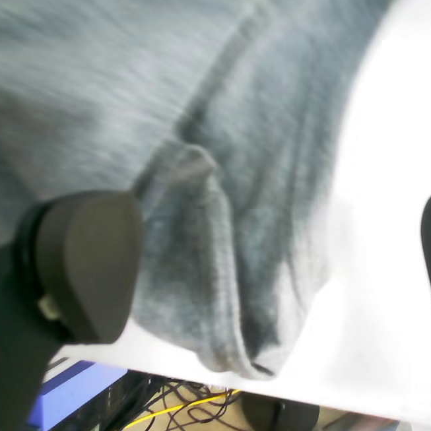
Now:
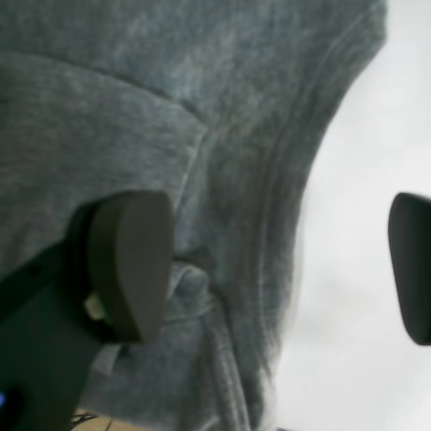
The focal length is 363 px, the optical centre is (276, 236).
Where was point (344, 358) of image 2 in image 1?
[403, 319]
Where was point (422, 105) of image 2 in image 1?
out of view
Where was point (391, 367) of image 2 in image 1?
out of view
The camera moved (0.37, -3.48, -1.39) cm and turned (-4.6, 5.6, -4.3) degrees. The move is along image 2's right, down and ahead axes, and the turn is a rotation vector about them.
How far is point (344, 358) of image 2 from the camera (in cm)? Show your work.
Match in image 1: (403, 319)
Lens distortion: small
Without the rotation = (403, 319) rotated by (4.6, -5.6, 4.3) degrees = (358, 295)
Disparity in y = 295 − 358 = -63 px
Pixels from centre = 295 − 236 = 59 px
Depth = (focal length × move down − pixels from centre × move ahead) ÷ disparity = (363 × (-3.48) − 59 × (-1.39)) ÷ (-63) = (-1263.24 − (-82.01)) ÷ (-63) = -1181.23 ÷ (-63) = 18.7 cm
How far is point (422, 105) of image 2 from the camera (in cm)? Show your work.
Match in image 1: out of view, so can't triangulate
Depth ≈ 16.1 cm
